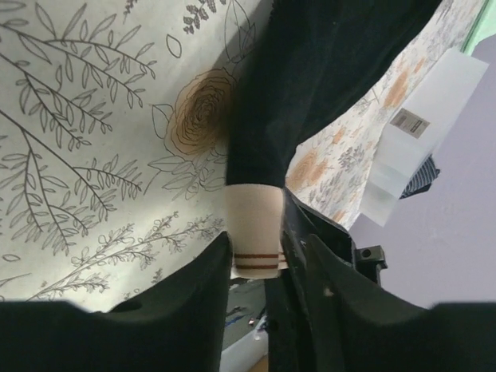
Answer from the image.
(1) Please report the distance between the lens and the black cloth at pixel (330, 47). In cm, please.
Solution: approximately 15.4 cm
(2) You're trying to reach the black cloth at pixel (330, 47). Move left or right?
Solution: right
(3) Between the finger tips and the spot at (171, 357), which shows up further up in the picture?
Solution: the finger tips
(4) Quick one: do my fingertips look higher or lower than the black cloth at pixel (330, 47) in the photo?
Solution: lower
